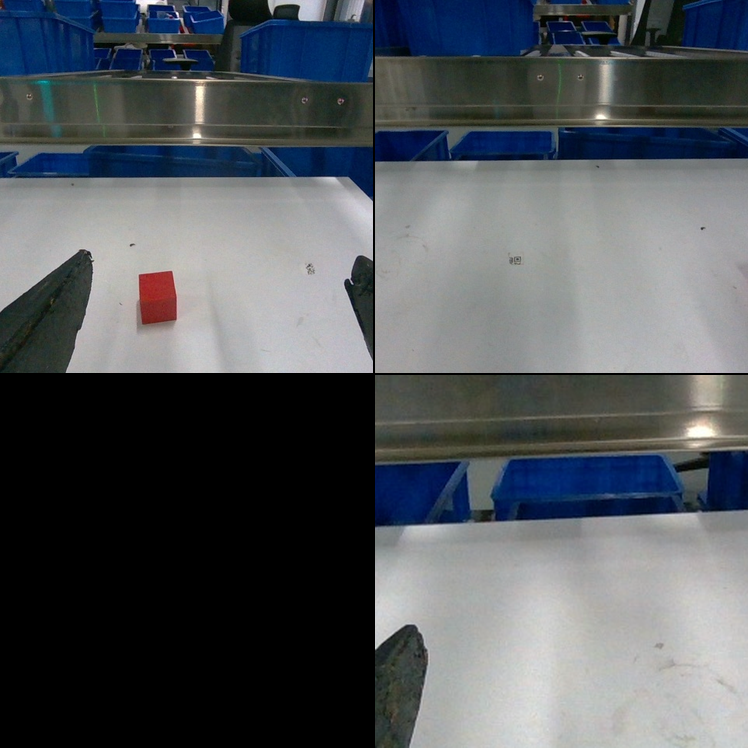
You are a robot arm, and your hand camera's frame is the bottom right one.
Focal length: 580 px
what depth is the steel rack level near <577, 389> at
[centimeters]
It's 43.8 centimeters away.

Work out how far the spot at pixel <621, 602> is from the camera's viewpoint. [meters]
Approximately 0.436 meters.

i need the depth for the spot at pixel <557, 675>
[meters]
It's roughly 0.380 meters from the lens.

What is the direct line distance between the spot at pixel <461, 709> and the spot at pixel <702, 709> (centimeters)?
Just about 14.4 centimeters.

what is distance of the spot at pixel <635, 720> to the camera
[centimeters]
I'd estimate 34.6 centimeters.

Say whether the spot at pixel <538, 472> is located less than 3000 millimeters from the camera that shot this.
Yes

